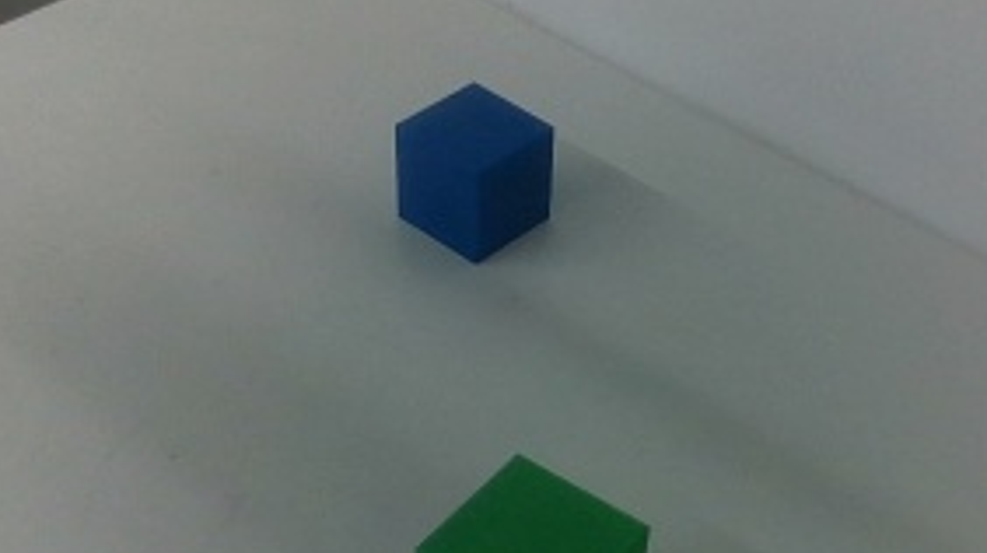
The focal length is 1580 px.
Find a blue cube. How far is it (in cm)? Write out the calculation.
Position in the image: (474, 148)
Edges: (474, 85), (474, 260)
Size in the image = 260 - 85 = 175 px
Physical size ≈ 7.9 cm
Depth = focal length * physical size / size in the image = 1580 * 7.9 / 175 = 71.3 cm
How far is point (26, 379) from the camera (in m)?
0.638
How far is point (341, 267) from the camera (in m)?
0.702
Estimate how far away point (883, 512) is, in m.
0.620
